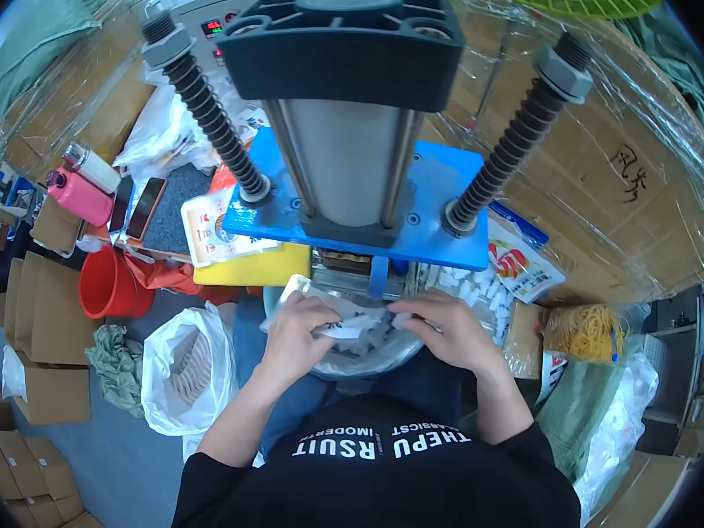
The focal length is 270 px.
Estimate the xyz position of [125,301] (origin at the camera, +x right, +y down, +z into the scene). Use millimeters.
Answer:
(-989, 173, 869)

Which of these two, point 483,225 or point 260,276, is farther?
point 260,276

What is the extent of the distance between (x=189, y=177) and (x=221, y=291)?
20.43 inches

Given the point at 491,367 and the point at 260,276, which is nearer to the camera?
the point at 491,367

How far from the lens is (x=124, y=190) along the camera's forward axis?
49.9cm

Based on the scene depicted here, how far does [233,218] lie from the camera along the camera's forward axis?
223 millimetres

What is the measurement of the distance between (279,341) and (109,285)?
43.97 inches

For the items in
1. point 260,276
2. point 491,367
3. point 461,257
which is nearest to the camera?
point 461,257

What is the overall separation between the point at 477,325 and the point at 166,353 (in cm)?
83.6

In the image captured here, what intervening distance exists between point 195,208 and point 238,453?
385mm

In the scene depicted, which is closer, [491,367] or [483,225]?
[483,225]

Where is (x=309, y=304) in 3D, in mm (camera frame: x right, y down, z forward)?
(-50, 48, 316)

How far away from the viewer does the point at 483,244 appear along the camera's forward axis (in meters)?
0.213

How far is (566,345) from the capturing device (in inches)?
11.41

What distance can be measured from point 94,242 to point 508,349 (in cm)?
149.4

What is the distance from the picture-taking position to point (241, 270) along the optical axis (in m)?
0.423

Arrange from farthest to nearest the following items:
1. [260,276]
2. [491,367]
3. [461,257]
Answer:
[260,276]
[491,367]
[461,257]

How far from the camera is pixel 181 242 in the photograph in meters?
0.460

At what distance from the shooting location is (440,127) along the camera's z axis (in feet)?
0.992

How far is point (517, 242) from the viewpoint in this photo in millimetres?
309

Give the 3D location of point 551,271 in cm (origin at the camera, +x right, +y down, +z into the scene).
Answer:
(28.0, 1.1, 30.3)

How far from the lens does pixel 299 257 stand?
16.78 inches

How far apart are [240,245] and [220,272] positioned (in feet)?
0.187
